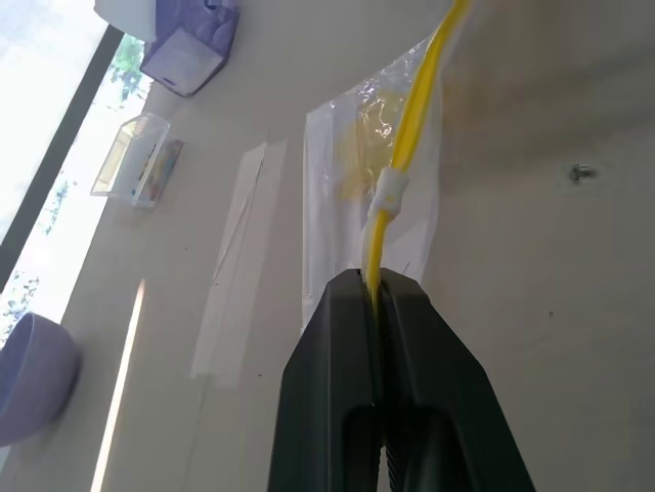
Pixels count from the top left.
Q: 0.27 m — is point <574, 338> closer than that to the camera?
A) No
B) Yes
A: B) Yes
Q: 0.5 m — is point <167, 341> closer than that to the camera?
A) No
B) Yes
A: B) Yes
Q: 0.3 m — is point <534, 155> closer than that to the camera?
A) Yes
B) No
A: A) Yes
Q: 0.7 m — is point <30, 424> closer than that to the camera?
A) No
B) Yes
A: B) Yes
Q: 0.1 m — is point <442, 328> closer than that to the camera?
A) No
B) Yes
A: B) Yes
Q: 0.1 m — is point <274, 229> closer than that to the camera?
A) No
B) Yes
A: A) No
